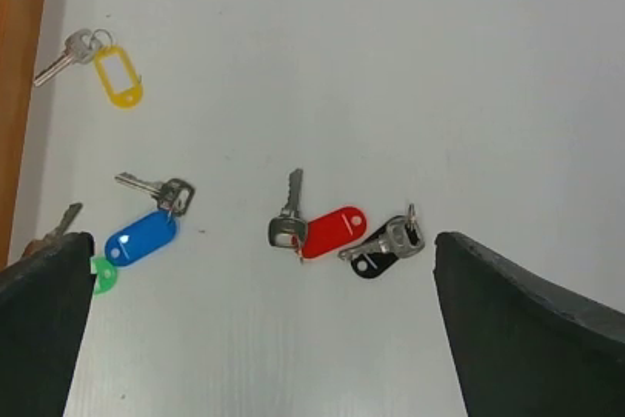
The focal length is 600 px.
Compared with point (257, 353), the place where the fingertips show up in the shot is higher.
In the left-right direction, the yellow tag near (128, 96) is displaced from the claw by 93 mm left.
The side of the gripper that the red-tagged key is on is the right.
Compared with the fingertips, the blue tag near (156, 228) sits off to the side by 69 mm left.
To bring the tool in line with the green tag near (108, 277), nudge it left.
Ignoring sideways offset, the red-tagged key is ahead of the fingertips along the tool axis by 127 mm.
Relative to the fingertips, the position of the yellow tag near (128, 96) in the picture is higher.
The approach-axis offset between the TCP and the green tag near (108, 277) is 104 mm.
